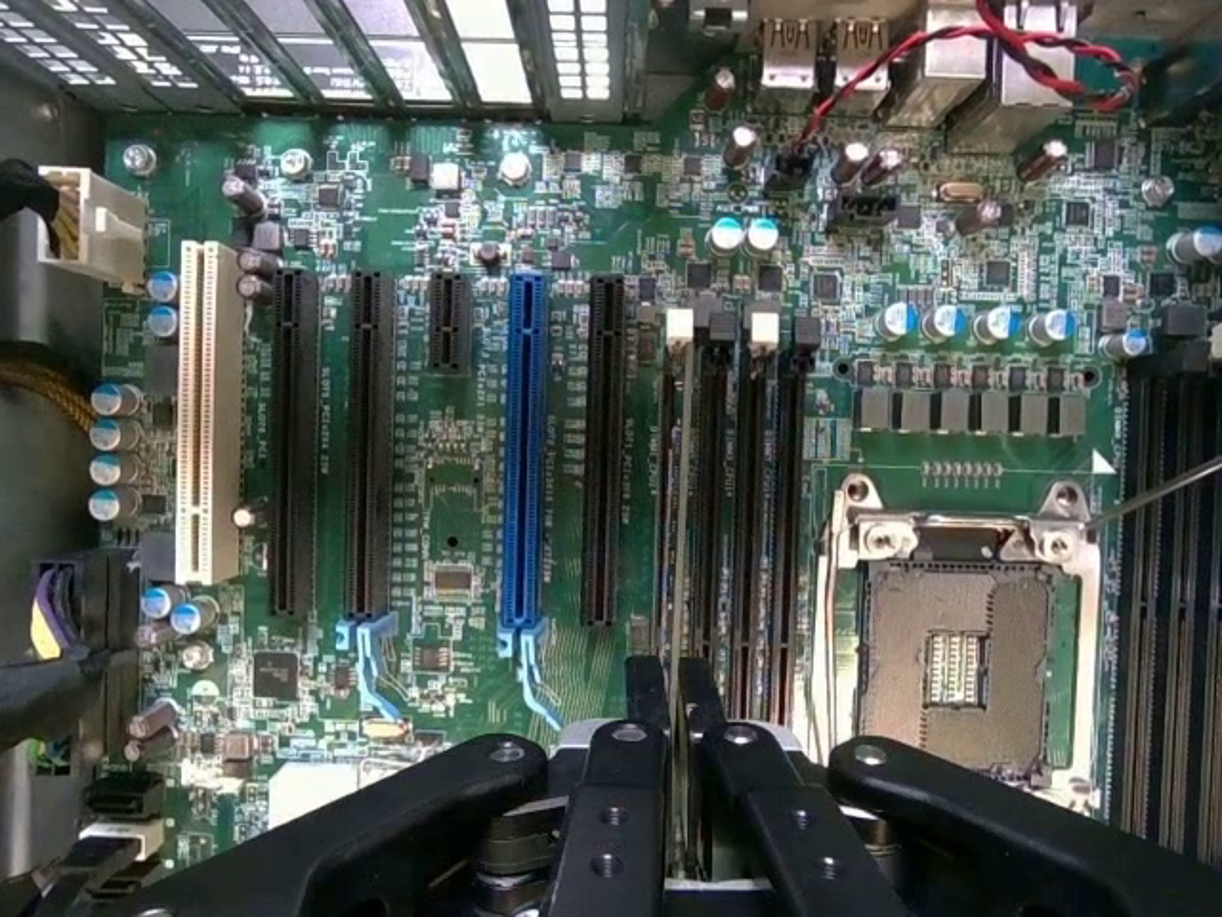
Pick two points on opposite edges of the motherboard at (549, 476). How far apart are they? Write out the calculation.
Actual span ≈ 27.1 cm
Endpoints: (99, 493), (1124, 455)
Apparent span = √((1124 − 99)² + (493 − 455)²) = 1026 px
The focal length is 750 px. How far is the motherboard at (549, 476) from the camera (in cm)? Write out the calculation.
Depth = focal length × actual span / apparent span = 750 × 27.1 / 1026 = 19.8 cm
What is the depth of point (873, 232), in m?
0.20
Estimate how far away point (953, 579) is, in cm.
19.9
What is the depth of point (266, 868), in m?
0.08
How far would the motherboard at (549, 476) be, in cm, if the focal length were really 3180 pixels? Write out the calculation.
Depth = focal length × actual span / apparent span = 3180 × 27.1 / 1026 = 84.0 cm
